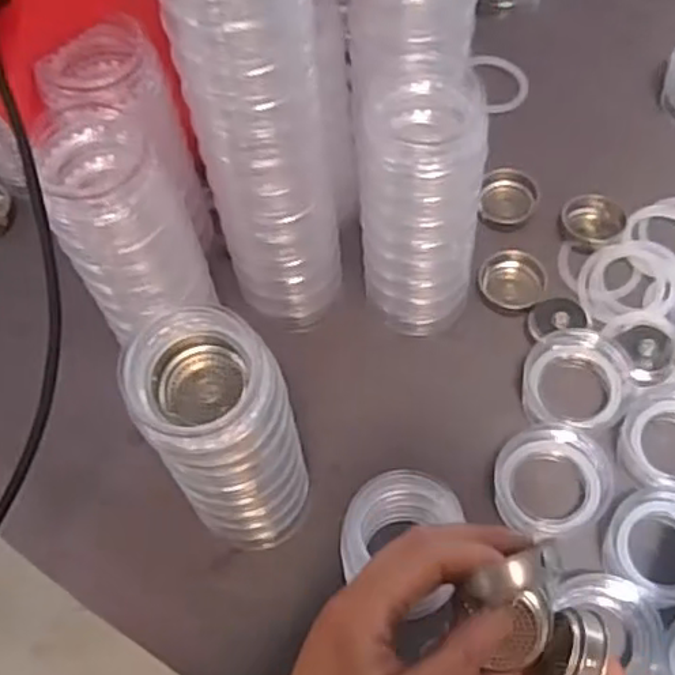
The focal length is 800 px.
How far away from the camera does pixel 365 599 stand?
0.276 m

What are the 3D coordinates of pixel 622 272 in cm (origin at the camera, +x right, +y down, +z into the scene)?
(20.1, -4.1, 55.9)

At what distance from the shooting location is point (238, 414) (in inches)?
13.72

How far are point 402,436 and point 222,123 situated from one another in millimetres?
204

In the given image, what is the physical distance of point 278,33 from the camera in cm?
39.8

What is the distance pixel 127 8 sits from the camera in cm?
47.7

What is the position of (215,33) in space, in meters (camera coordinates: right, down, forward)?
(-0.051, -0.128, 0.391)

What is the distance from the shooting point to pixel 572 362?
20.02 inches

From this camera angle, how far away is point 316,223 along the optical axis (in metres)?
0.503

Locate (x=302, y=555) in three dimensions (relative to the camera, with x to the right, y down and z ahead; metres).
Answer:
(-0.020, 0.137, 0.476)

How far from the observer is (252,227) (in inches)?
19.33

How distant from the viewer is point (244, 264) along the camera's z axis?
52.5 cm

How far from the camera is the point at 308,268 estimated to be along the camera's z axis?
1.734 ft
